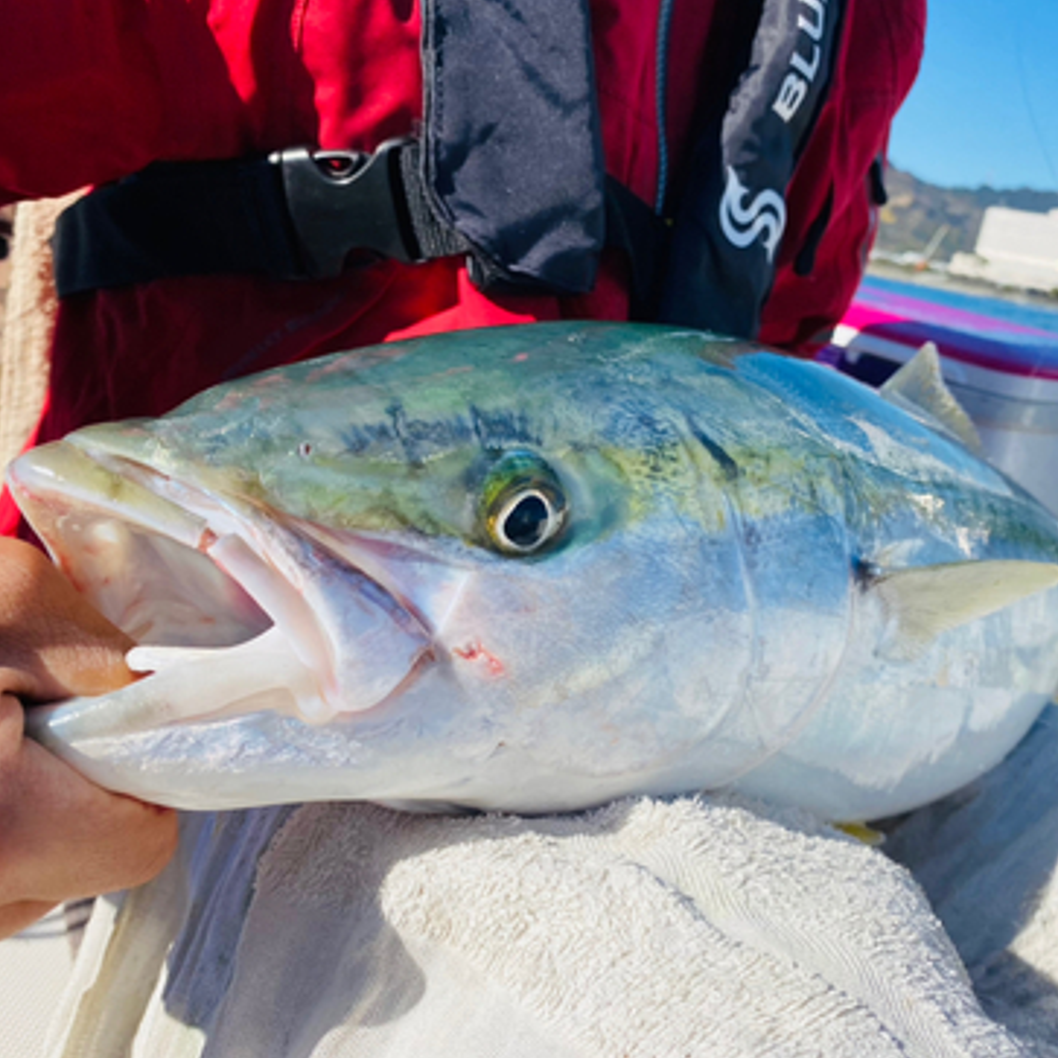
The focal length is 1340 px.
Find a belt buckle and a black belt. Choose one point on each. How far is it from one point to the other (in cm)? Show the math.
Belt buckle: pixel (345, 205), depth ≈ 65.4 cm
Black belt: pixel (292, 220), depth ≈ 65.8 cm
Difference in the image plane ≈ 2.7 cm
Depth difference = 65.8 - 65.4 = 0.4 cm
Straight-line distance = sqrt(difference in the image plane^2 + depth difference^2) = sqrt(2.7^2 + 0.4^2) = 2.7 cm
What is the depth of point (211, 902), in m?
0.59
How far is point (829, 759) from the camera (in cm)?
59.5
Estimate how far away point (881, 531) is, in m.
0.60
